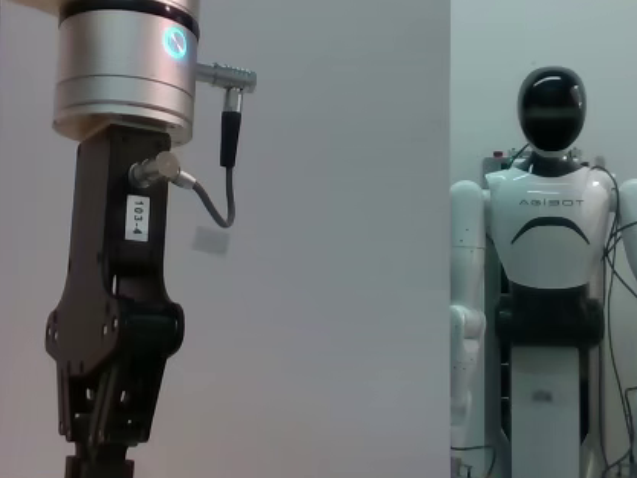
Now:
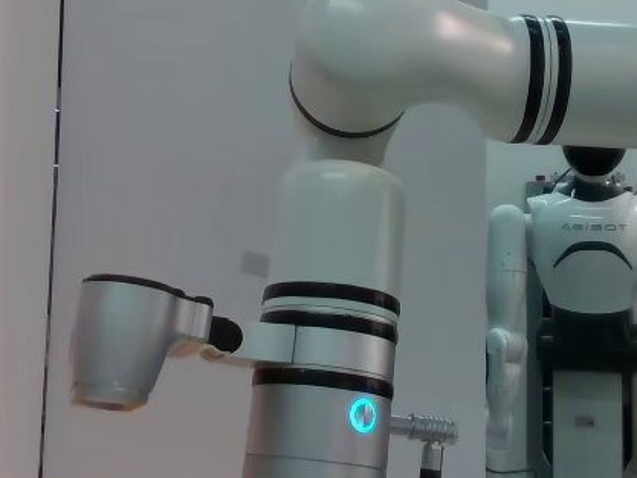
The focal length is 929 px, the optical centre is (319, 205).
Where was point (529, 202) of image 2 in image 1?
[487, 178]
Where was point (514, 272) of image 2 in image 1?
[472, 248]
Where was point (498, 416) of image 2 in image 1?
[458, 392]
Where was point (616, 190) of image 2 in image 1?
[573, 165]
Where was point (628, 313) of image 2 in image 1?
[585, 288]
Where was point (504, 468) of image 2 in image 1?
[464, 444]
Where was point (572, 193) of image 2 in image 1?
[529, 168]
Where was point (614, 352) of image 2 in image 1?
[571, 326]
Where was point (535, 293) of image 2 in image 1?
[493, 270]
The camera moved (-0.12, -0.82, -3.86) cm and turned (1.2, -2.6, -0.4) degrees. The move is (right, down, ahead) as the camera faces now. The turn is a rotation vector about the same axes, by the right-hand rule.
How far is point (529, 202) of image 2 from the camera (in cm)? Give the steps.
In image 1: (487, 178)
Lens distortion: small
With the camera's turn undone = (487, 178) rotated by (-1.2, 2.6, 0.4) degrees = (531, 199)
Parallax in y = 199 - 202 = -3 px, too small to triangulate
Depth by eye ≈ 233.8 cm
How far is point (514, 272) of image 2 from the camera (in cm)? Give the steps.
In image 1: (472, 248)
Lens distortion: small
With the camera's turn undone = (472, 248) rotated by (-1.2, 2.6, 0.4) degrees = (515, 269)
Parallax in y = 269 - 272 = -3 px, too small to triangulate
Depth by eye ≈ 229.2 cm
